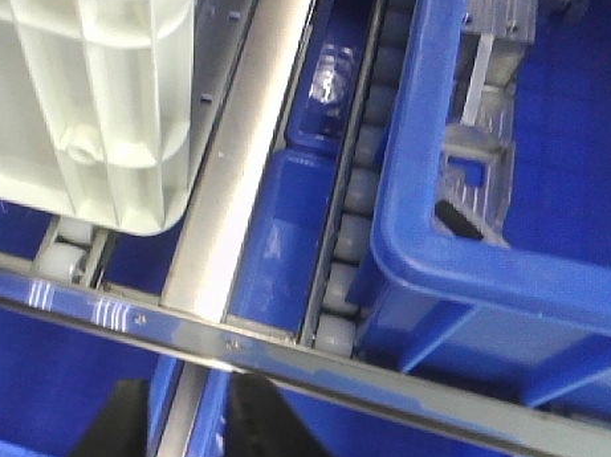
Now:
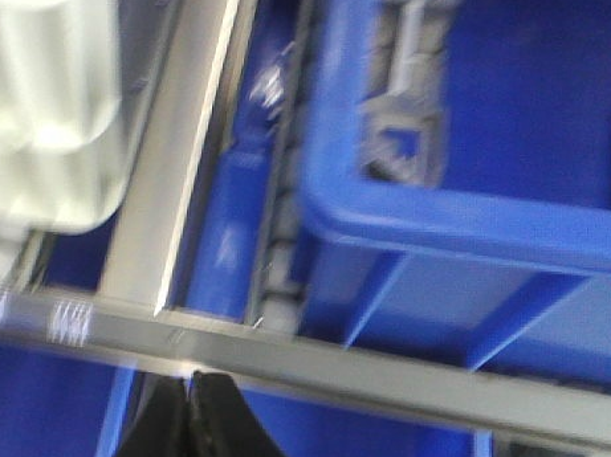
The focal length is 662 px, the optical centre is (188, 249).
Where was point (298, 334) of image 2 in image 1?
[356, 352]
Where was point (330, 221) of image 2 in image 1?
[403, 270]
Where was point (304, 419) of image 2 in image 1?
[341, 412]
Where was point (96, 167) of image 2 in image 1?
[162, 179]
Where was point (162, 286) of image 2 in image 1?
[223, 297]
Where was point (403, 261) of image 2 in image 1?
[472, 312]
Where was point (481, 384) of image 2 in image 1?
[538, 421]
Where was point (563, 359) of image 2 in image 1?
out of view
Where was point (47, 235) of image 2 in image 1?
[110, 232]
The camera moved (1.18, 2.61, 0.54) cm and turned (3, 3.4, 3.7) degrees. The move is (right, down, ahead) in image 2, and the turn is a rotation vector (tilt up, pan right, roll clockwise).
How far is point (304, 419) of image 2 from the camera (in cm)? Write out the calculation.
In image 1: (341, 412)
Lens distortion: small
Corrected for the turn = (341, 412) rotated by (-3, -3.4, -3.7) degrees = (313, 438)
Disparity in y = 438 - 419 = 19 px
Pixels from centre = 438 - 249 = 189 px
Depth = (focal length * move down - pixels from centre * move ahead) / disparity = (662 * 2.61 - 189 * 0.54) / 19 = (1727.82 - 102.06) / 19 = 1625.76 / 19 = 85.6 cm
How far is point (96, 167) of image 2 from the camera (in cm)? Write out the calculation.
In image 1: (162, 179)
Lens distortion: small
Corrected for the turn = (162, 179) rotated by (-3, -3.4, -3.7) degrees = (119, 217)
Disparity in y = 217 - 167 = 50 px
Pixels from centre = 217 - 249 = -32 px
Depth = (focal length * move down - pixels from centre * move ahead) / disparity = (662 * 2.61 - (-32) * 0.54) / 50 = (1727.82 - (-17.28)) / 50 = 1745.1 / 50 = 34.9 cm
